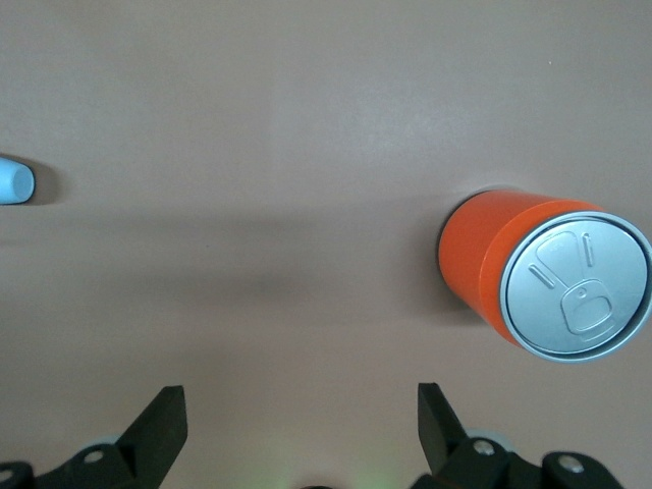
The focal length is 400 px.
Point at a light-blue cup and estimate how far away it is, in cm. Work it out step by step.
Pixel: (16, 177)
Edges: (17, 162), (17, 203)
Size in the image = 203 - 162 = 41 px
Actual size ~ 5.7 cm
Distance = focal length * actual size / size in the image = 400 * 5.7 / 41 = 55.6 cm
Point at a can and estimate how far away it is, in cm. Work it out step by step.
Pixel: (553, 270)
Edges: (533, 352), (557, 198)
Size in the image = sqrt((557 - 533)**2 + (352 - 198)**2) = 156 px
Actual size ~ 17.0 cm
Distance = focal length * actual size / size in the image = 400 * 17.0 / 156 = 43.6 cm
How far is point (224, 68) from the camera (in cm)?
55.2
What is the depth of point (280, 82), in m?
0.56
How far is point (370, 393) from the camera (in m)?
0.66
